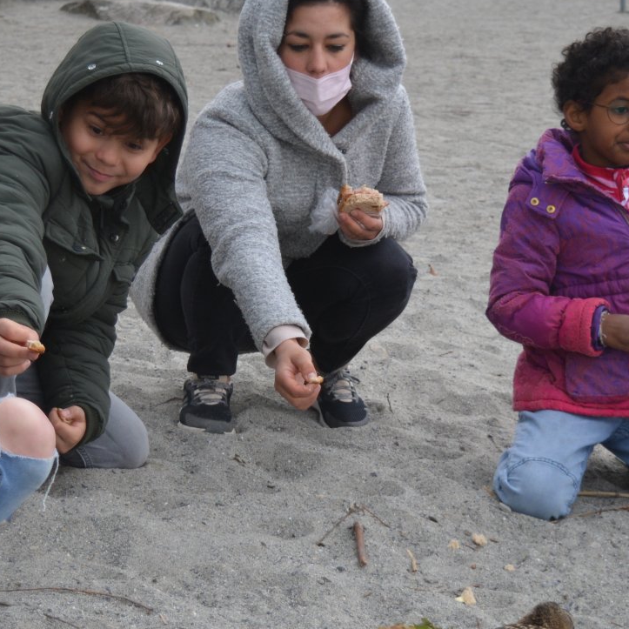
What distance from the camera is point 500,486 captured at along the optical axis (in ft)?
11.6

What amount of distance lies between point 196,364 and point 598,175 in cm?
134

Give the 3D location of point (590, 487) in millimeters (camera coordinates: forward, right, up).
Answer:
(3764, 814, -511)

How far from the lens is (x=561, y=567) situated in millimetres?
3185

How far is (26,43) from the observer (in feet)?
38.8

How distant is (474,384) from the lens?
14.8 ft

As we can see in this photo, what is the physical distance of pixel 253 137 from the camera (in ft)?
12.3

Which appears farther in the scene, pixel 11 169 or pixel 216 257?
pixel 216 257

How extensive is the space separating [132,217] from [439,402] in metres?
1.40

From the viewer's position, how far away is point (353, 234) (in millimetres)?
3765

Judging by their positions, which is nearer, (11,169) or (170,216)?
(11,169)

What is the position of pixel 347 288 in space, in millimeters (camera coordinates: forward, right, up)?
(3942, 102, 80)

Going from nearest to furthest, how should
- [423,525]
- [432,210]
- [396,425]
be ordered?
[423,525], [396,425], [432,210]

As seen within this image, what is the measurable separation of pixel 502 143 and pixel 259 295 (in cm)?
566

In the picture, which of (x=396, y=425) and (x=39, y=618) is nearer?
(x=39, y=618)

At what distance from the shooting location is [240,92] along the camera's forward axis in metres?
3.81

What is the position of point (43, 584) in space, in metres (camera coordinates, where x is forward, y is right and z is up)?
(2.85, -0.60, -0.59)

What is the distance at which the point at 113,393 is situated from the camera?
4.10 m

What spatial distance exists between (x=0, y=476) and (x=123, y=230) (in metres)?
1.07

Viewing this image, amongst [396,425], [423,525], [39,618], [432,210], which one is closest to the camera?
[39,618]

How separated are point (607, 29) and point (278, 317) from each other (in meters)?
1.28

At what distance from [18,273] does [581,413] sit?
171 cm

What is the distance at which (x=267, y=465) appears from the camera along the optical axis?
3634 millimetres
